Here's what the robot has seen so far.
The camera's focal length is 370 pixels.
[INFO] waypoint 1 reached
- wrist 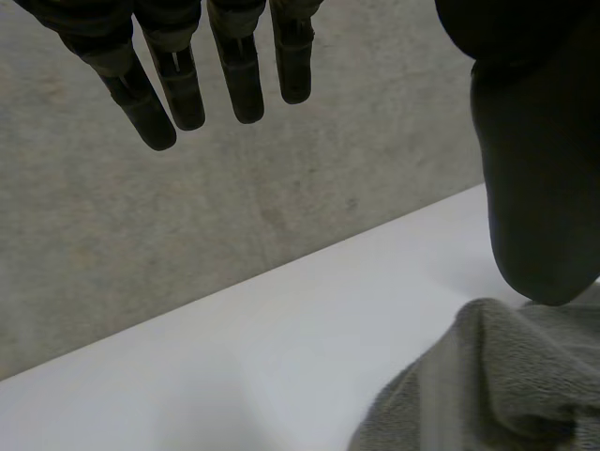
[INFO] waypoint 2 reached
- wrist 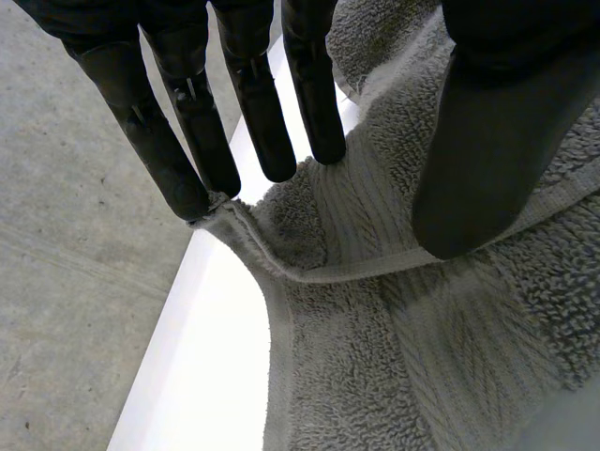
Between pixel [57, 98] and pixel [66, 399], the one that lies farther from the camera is pixel [57, 98].
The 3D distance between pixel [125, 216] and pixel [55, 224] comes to 9.8 centimetres.
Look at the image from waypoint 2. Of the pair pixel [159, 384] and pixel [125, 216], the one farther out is pixel [125, 216].
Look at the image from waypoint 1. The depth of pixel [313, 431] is 39.1 centimetres.
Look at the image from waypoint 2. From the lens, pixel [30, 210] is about 52.1 centimetres away.
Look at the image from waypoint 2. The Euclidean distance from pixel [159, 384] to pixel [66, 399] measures 14.2 centimetres.
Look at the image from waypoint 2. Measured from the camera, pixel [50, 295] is 50.3 centimetres away.
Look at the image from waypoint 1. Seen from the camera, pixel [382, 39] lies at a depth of 74.8 centimetres.
